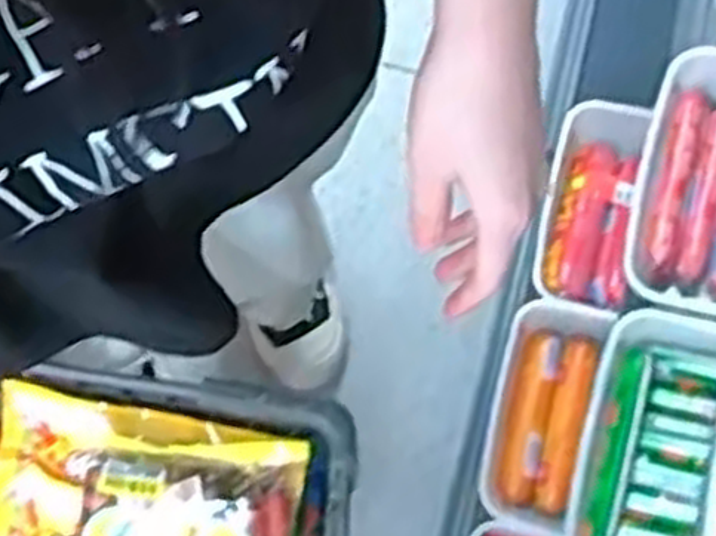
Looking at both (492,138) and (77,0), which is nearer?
(77,0)

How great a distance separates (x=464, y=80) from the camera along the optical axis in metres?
0.422

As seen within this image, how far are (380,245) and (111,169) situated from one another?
3.228 feet

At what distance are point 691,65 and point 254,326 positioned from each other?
54.0 cm

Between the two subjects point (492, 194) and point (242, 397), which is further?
point (242, 397)

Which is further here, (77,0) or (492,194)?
(492,194)

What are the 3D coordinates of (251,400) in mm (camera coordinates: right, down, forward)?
(-55, 68, 568)

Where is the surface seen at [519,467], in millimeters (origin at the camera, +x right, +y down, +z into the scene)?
(158, 195, 1110)

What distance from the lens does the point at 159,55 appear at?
0.299 metres

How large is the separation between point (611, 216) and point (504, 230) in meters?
0.700

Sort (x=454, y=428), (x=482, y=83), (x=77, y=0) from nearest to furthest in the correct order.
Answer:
(x=77, y=0)
(x=482, y=83)
(x=454, y=428)

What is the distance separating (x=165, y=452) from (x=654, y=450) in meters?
0.447

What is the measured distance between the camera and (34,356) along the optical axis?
469mm

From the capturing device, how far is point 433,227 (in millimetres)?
480

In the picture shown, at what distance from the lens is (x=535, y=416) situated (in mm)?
1113

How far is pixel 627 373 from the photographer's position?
0.863 meters

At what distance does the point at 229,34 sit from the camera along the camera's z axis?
0.305 m

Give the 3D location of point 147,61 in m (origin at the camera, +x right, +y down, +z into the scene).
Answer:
(-0.058, -0.057, 0.300)

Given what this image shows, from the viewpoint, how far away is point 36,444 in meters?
0.607

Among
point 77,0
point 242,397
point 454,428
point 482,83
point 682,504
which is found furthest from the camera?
point 454,428

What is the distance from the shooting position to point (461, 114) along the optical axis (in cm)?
43.1

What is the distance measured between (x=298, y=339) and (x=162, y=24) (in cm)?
92.3
